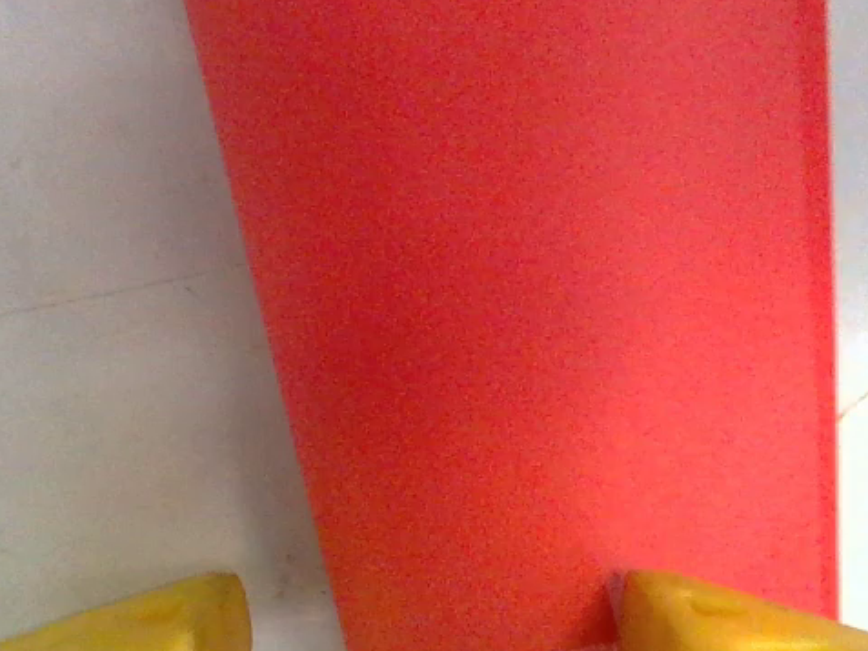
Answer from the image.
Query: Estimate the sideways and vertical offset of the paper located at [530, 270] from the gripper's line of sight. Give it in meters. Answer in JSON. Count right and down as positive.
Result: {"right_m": 0.013, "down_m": -0.038}
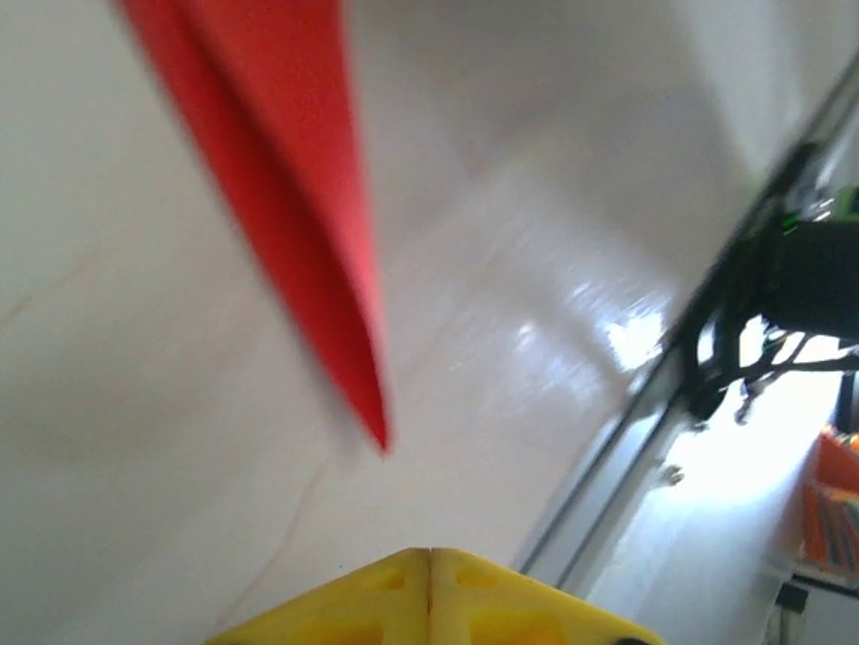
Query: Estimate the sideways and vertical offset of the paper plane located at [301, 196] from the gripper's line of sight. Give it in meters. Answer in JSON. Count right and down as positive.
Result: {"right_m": -0.024, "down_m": -0.052}
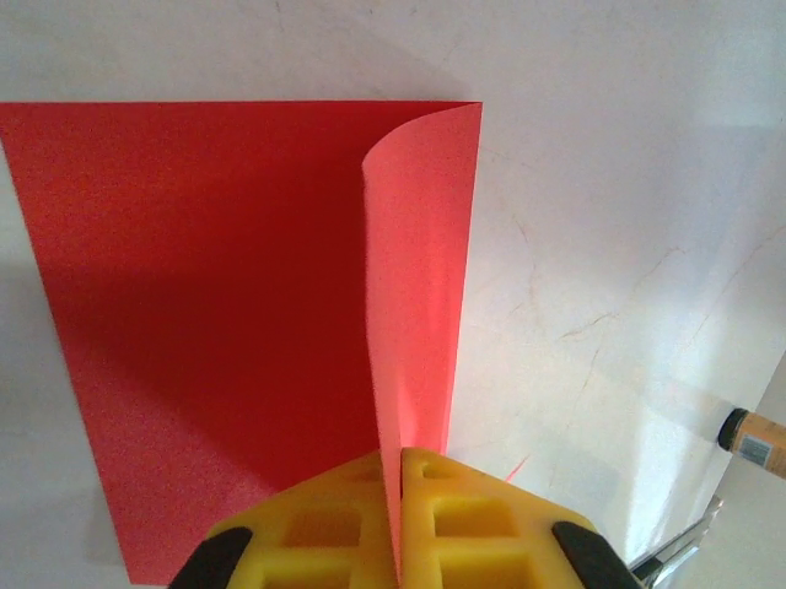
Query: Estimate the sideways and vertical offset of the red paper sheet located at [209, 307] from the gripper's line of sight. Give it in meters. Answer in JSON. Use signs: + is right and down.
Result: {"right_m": -0.039, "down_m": -0.028}
